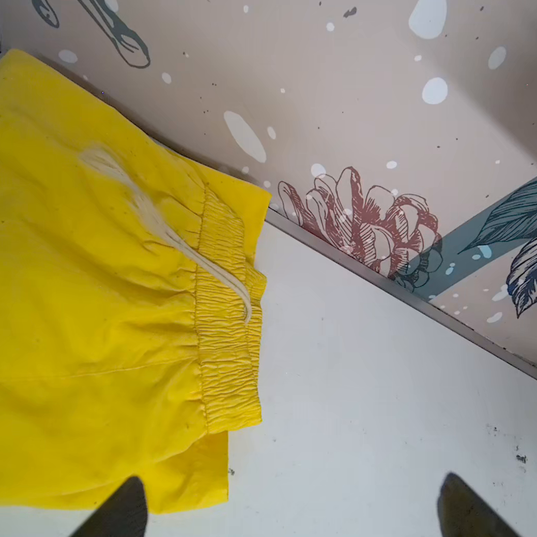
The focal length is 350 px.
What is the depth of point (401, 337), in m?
0.481
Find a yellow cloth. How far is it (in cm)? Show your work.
Position in the image: (25, 357)
Edges: (30, 505), (33, 58)
Apparent size = √((33 − 30)² + (505 − 58)²) = 447 px
Physical size ≈ 32.5 cm
Distance = focal length × physical size ÷ apparent size = 350 × 32.5 ÷ 447 = 25.4 cm
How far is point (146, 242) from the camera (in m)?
0.300
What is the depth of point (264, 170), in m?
0.424
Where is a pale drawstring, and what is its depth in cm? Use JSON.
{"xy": [97, 159], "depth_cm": 27.9}
